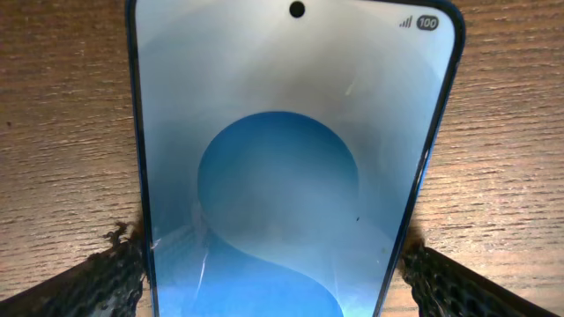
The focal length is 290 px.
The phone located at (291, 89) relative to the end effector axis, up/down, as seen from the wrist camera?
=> 57mm up.
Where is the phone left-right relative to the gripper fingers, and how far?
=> 3mm to the right.
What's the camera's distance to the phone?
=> 70mm.
